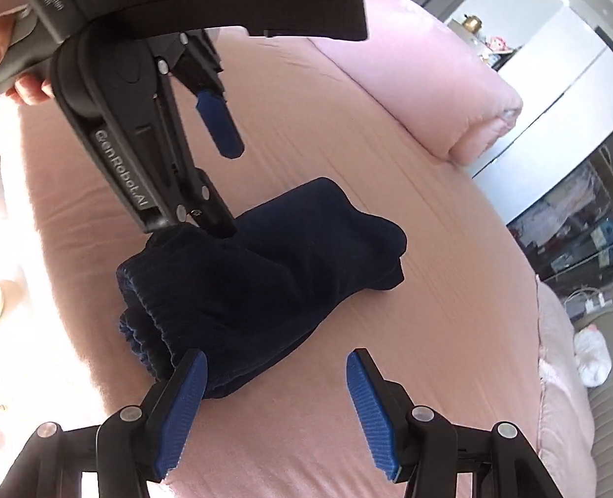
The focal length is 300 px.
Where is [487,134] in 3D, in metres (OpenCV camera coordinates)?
(0.721, -0.461, 0.985)

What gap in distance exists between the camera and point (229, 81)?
0.426 meters

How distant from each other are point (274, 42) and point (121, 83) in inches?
34.70

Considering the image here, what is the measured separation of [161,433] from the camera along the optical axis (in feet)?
0.204

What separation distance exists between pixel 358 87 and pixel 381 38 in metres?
0.226

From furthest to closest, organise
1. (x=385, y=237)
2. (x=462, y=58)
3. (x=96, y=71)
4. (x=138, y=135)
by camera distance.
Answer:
1. (x=462, y=58)
2. (x=385, y=237)
3. (x=138, y=135)
4. (x=96, y=71)

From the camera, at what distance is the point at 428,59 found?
0.827 metres

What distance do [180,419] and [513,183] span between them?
234.9 centimetres

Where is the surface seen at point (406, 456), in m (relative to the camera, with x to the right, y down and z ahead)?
(0.026, 0.050, 0.059)

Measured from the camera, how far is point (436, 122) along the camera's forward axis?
35.87 inches

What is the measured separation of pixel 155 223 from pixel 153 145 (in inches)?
1.15

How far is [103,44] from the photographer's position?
6.0 cm

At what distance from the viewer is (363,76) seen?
0.957m

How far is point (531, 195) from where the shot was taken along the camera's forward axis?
1733mm

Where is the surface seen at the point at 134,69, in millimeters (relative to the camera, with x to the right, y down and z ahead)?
(-56, -63, 78)

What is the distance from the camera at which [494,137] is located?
1005 mm

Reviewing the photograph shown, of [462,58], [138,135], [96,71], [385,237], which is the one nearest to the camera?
[96,71]

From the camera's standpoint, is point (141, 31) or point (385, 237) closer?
point (141, 31)

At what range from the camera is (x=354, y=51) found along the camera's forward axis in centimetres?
92.8

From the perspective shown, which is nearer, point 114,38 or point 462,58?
point 114,38

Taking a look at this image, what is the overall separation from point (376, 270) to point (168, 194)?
9.56 inches

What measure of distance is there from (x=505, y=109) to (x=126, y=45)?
1250 mm

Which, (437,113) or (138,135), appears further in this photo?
(437,113)
